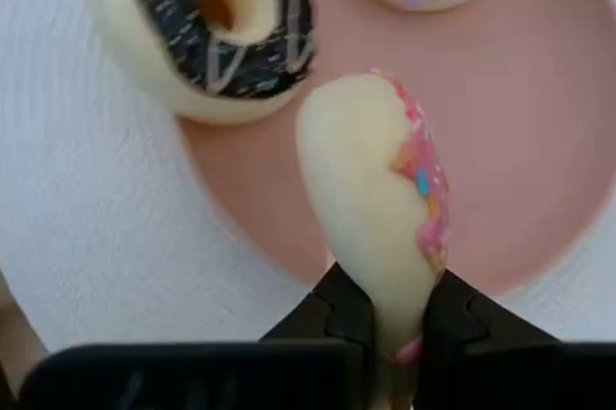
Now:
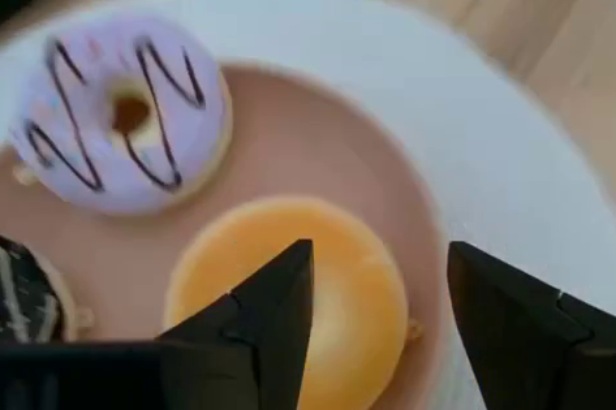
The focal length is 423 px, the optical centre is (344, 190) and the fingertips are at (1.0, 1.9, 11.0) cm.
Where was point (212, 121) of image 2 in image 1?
out of view
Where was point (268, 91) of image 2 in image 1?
out of view
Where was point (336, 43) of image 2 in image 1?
out of view
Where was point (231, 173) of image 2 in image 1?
[471, 10]
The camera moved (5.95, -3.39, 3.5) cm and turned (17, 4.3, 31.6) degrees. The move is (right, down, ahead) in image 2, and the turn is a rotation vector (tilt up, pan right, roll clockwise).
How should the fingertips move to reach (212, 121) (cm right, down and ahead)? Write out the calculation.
In image 1: out of view, so can't triangulate
Estimated depth ≈ 17.0 cm
Right of the camera = (x - centre x) × depth / focal length = (212 - 344) × 17.0 / 423 = -5.3 cm
Down from the camera = (y - centre y) × depth / focal length = (121 - 190) × 17.0 / 423 = -2.8 cm
Offset = (right, down, depth) - fingertips = (-5.3, -2.8, 17.0) - (1.0, 1.9, 11.0) = (-6.3, -4.7, 6.0) cm
Would closing now pinch that exact spot? no
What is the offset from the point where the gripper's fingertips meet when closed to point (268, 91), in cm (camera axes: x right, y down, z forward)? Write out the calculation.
In image 1: out of view, so can't triangulate
Estimated depth ≈ 19.6 cm
Right of the camera = (x - centre x) × depth / focal length = (268 - 344) × 19.6 / 423 = -3.5 cm
Down from the camera = (y - centre y) × depth / focal length = (91 - 190) × 19.6 / 423 = -4.6 cm
Offset = (right, down, depth) - fingertips = (-3.5, -4.6, 19.6) - (1.0, 1.9, 11.0) = (-4.5, -6.5, 8.6) cm
Would closing now pinch that exact spot? no
